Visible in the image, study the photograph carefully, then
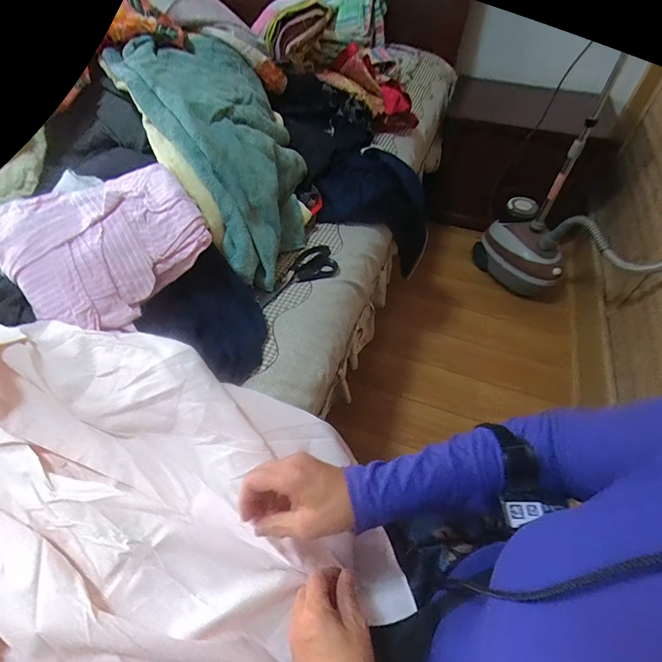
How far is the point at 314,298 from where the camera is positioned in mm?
701

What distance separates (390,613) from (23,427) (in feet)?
1.660

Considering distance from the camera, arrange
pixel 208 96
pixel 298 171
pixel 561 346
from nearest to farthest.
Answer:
pixel 208 96
pixel 298 171
pixel 561 346

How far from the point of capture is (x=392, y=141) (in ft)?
3.578

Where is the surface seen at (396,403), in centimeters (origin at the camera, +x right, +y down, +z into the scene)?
(19.1, 21.2, 111.1)

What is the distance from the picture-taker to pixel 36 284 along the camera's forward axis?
54.1 cm

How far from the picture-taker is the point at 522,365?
1.217 meters

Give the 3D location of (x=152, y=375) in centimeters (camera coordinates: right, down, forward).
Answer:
(-23.0, 5.7, 49.1)

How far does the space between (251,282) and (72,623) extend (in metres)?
0.480

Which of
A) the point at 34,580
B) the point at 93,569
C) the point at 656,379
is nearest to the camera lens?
the point at 34,580

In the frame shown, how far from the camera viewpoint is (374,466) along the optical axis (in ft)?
1.316

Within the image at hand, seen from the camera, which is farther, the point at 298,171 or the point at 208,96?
the point at 298,171

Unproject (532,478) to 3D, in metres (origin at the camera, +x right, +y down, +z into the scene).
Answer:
(0.208, 0.152, 0.392)

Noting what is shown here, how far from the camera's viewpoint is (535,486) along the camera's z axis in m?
0.390

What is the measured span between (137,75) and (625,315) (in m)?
1.269

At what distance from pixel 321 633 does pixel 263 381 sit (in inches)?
12.85

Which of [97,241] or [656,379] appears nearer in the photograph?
[97,241]

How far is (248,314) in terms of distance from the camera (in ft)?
2.110

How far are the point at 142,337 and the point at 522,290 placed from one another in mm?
1242

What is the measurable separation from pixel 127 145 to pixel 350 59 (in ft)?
2.363

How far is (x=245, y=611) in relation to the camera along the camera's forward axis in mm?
408

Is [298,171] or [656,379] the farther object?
[656,379]

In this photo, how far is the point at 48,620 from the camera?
35.1 cm
